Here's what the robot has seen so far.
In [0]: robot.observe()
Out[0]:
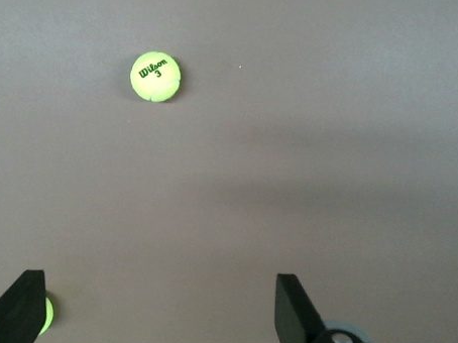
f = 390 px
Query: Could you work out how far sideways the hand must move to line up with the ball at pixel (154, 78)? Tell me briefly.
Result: 1.2 inches to the left, roughly.
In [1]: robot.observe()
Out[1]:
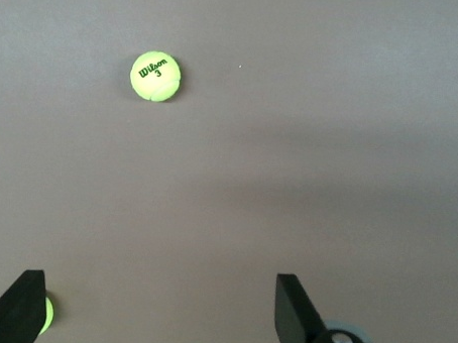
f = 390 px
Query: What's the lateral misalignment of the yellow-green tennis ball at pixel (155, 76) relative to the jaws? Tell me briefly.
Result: Should be 1.2 inches to the left.
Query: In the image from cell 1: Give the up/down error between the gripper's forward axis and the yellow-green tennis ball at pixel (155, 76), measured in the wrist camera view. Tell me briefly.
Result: Shift 4.9 inches up to line up.
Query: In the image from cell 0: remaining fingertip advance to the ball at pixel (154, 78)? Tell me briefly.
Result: Something like 14.4 inches.
